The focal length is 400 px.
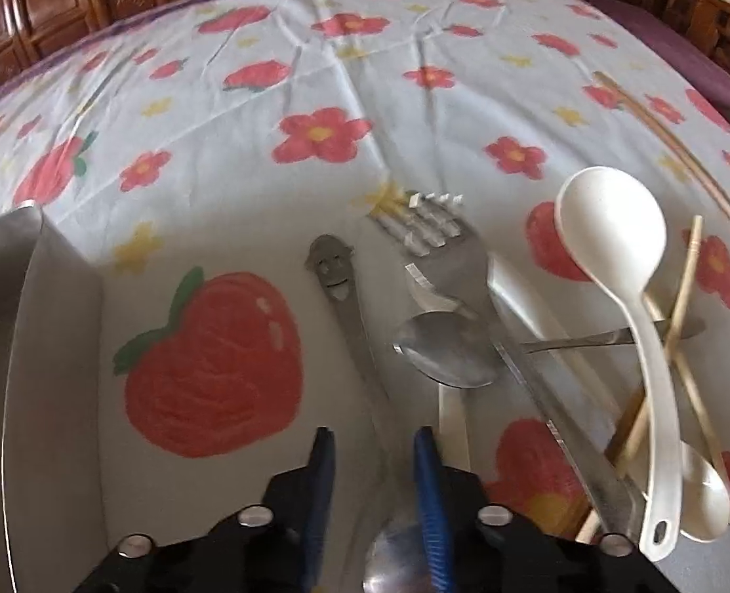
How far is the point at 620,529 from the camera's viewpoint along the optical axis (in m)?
0.101

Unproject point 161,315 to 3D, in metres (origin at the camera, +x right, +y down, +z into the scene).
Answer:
(-0.088, 0.007, 0.159)

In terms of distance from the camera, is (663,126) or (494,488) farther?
(663,126)

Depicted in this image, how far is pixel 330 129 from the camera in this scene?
217 mm

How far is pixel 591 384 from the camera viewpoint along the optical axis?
0.448 ft

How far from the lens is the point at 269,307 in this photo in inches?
6.27

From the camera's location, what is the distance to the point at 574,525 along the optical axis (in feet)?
0.365

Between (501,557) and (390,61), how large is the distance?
30.0cm

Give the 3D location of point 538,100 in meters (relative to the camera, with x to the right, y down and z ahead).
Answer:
(0.119, -0.141, 0.240)

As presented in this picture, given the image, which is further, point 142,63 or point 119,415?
point 142,63

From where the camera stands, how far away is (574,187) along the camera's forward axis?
16.9 cm

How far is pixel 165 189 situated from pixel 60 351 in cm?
11.1

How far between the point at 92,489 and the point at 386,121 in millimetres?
234

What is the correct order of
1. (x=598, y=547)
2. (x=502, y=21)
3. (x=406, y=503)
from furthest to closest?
(x=502, y=21)
(x=406, y=503)
(x=598, y=547)

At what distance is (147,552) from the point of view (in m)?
0.059

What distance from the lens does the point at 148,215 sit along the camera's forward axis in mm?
190

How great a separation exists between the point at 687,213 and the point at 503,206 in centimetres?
13.5

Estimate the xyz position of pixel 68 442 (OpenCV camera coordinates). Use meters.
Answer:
(-0.109, 0.049, 0.110)

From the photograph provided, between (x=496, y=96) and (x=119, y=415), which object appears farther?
(x=496, y=96)

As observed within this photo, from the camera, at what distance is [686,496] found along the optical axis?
4.08 inches

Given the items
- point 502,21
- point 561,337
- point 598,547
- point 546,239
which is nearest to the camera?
point 598,547

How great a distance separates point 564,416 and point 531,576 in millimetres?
81

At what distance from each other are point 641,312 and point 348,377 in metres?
0.121
